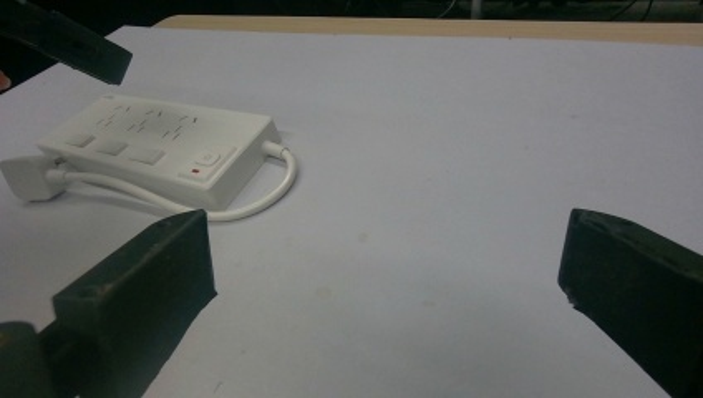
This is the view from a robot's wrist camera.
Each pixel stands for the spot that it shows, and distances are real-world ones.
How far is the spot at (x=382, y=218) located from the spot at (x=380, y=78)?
~18.5 cm
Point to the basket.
Not in view
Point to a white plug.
(x=27, y=176)
